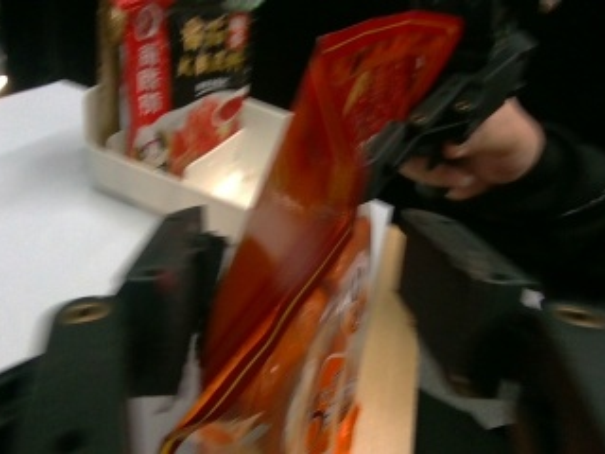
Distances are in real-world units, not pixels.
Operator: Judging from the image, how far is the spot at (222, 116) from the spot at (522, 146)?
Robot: The Euclidean distance from the spot at (222, 116) to the spot at (522, 146) measures 0.264 m.
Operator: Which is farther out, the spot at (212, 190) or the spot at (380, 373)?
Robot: Of the spot at (212, 190) and the spot at (380, 373), the one sitting further away is the spot at (212, 190).
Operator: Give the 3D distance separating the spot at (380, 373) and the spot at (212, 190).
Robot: The estimated distance from the spot at (212, 190) to the spot at (380, 373) is 0.244 m.
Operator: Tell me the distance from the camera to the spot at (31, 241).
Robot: The spot at (31, 241) lies at roughly 0.315 m from the camera.
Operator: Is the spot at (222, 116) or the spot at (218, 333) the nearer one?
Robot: Comparing how far the spot at (222, 116) and the spot at (218, 333) are from the camera, the nearer is the spot at (218, 333).
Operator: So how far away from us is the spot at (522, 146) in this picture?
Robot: In camera coordinates, the spot at (522, 146) has a depth of 0.287 m.
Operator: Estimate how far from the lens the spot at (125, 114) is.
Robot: In this image, the depth of the spot at (125, 114) is roughly 0.351 m.
